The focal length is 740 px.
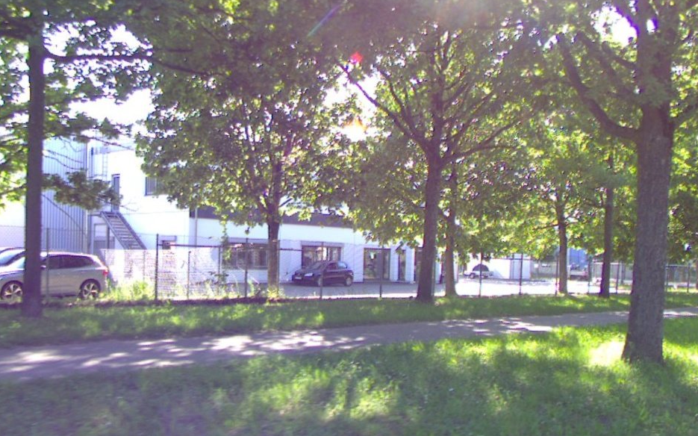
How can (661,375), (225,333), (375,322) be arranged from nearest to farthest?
(661,375), (225,333), (375,322)

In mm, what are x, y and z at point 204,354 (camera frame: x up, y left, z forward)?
(-1761, 1919, 9697)

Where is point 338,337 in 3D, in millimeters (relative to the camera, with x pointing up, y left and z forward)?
(-1947, 194, 12621)

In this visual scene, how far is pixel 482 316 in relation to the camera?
729 inches

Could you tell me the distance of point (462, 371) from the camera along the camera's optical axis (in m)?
9.42

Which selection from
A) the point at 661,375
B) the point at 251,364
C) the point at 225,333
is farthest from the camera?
the point at 225,333

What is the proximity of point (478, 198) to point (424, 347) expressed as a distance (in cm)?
1821

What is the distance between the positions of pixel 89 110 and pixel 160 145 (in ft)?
15.9

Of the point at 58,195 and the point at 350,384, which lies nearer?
the point at 350,384

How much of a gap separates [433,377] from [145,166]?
1564 cm

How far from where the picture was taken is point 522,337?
13628 mm

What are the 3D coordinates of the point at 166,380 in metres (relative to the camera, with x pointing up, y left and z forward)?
(-1.59, 1.85, 7.31)

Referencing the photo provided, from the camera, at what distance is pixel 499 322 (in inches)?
671

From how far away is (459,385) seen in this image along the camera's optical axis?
335 inches

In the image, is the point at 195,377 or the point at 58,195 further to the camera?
the point at 58,195

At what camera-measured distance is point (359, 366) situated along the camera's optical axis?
30.6 feet

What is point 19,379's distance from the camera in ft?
22.9

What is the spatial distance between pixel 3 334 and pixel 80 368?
8.03 ft

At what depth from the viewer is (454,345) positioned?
12.1m

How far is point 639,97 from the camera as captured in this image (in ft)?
37.0

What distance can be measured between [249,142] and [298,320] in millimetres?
8545

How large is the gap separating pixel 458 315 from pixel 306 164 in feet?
16.7

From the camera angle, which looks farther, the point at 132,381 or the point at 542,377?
the point at 542,377
